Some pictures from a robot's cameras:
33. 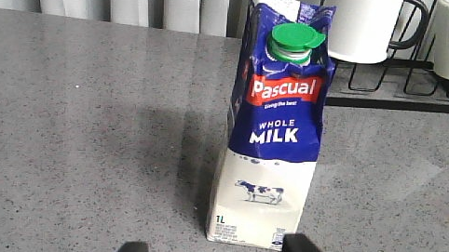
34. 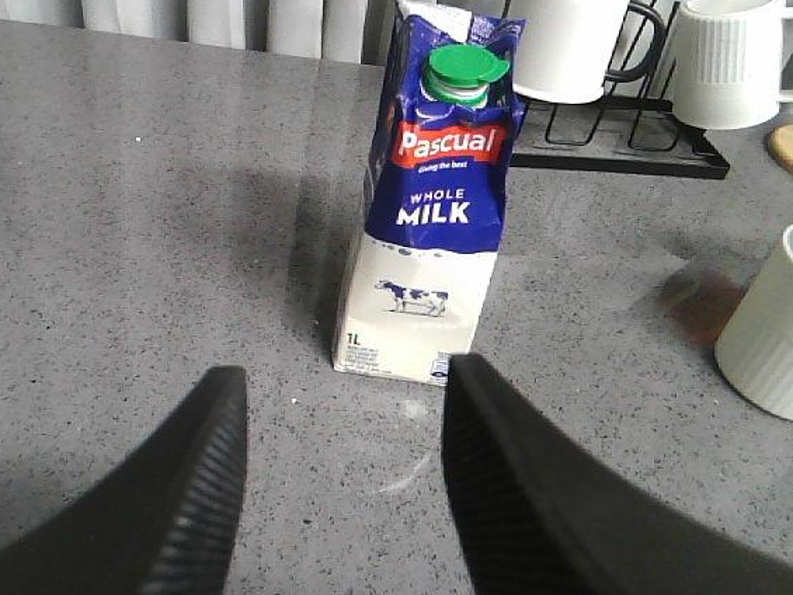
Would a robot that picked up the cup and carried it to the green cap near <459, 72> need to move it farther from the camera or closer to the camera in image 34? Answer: closer
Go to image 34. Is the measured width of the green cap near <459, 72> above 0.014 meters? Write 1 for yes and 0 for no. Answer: 1
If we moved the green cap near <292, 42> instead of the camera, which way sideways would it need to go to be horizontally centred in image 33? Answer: left
